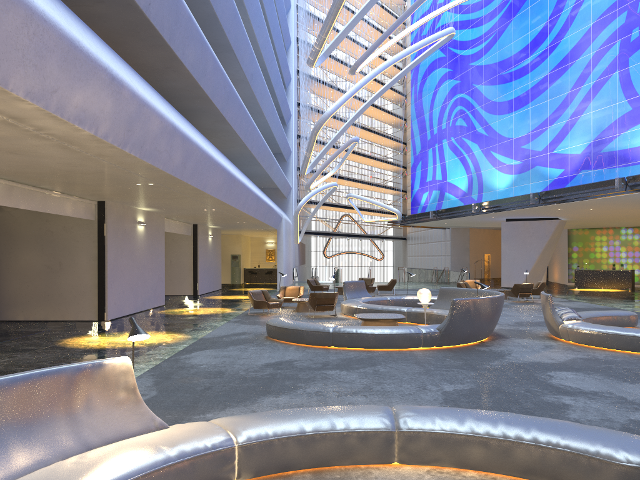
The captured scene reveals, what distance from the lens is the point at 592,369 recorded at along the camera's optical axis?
28.9ft

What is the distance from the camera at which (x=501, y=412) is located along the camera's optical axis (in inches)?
192

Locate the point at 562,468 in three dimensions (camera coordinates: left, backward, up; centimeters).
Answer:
(-182, -416, -157)

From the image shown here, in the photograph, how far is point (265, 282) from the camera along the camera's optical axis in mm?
39092

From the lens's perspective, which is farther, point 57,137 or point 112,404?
point 57,137

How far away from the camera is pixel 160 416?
246 inches

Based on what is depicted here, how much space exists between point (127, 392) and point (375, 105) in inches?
2103

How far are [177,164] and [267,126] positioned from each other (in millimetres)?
20781

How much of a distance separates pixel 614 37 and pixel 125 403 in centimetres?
2506

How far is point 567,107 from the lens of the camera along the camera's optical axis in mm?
25363

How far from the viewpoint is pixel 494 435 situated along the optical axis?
4.46m

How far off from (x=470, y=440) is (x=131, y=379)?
2797mm

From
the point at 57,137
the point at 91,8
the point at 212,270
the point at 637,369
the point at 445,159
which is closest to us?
the point at 57,137

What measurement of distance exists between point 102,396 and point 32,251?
13417 mm

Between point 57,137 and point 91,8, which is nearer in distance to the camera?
point 57,137

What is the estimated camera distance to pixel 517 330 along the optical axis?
13607 mm

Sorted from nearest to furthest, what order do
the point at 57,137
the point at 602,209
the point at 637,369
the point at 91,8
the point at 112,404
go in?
the point at 112,404
the point at 57,137
the point at 637,369
the point at 91,8
the point at 602,209

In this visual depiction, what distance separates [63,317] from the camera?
625 inches

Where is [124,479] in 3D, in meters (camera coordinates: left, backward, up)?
(1.27, -3.59, -1.43)

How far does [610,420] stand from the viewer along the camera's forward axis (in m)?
6.05

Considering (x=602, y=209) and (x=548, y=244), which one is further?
(x=548, y=244)

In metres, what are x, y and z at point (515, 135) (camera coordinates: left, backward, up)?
(-10.27, -29.13, 6.50)

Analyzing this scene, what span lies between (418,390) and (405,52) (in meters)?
20.8
